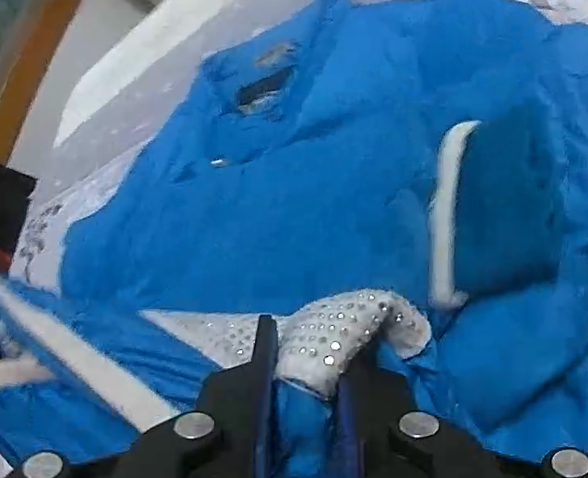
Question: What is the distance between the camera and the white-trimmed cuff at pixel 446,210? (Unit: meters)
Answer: 0.189 meters from the camera.

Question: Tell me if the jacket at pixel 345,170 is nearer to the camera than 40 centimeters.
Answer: yep

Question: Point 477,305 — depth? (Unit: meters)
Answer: 0.175 meters.

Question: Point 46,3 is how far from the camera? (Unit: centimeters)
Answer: Approximately 178.7 centimeters.

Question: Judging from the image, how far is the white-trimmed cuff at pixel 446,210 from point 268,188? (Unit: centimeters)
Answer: Approximately 13.1 centimeters.

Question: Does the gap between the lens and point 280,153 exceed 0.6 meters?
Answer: nope

